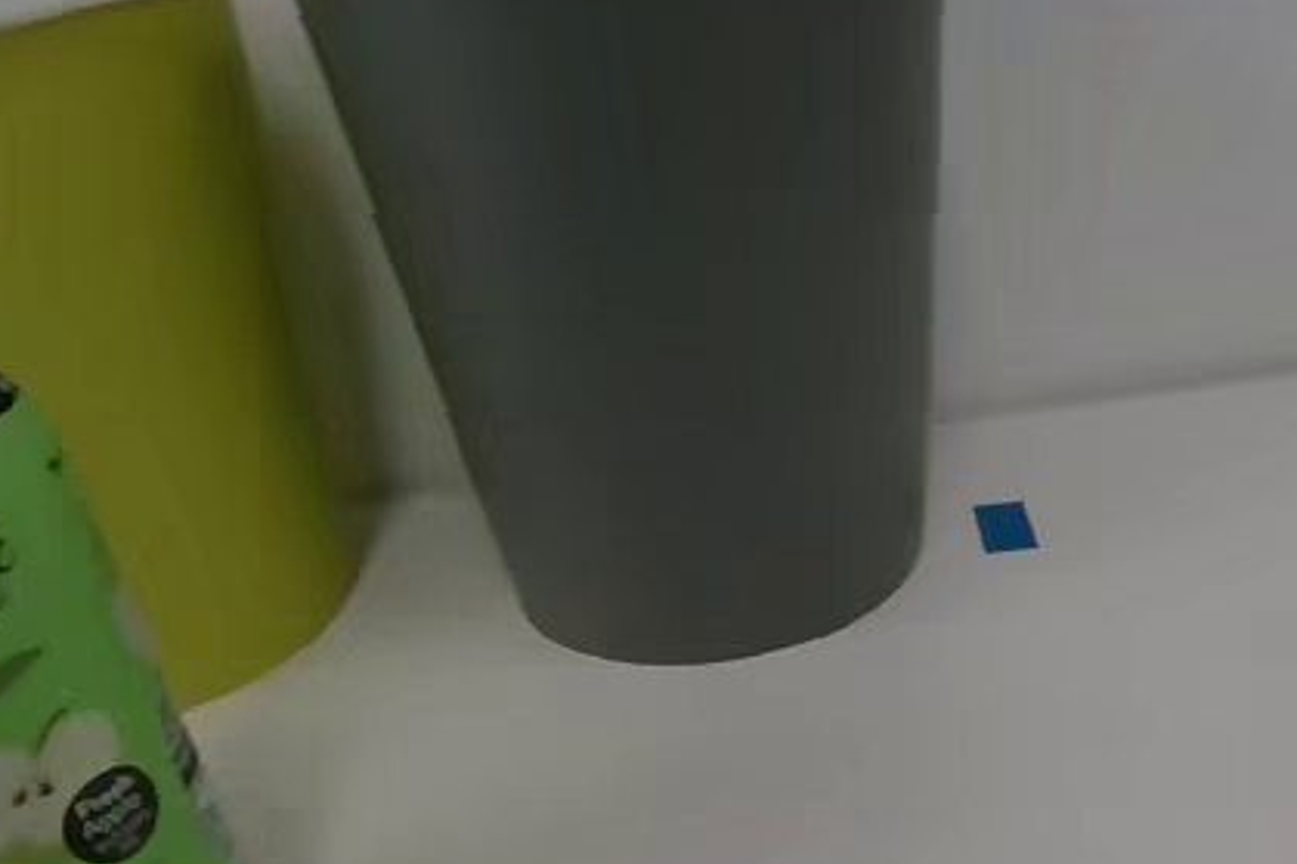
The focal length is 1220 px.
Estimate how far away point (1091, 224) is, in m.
0.496
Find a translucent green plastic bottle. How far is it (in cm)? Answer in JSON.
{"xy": [66, 750], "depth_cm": 24.4}
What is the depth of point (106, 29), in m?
0.346
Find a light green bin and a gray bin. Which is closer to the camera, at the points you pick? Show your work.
Light green bin: at (91, 329), depth ≈ 37.1 cm
Gray bin: at (660, 240), depth ≈ 33.3 cm
Compare the depths: 33.3 < 37.1
Closer: gray bin
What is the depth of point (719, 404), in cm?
36.2
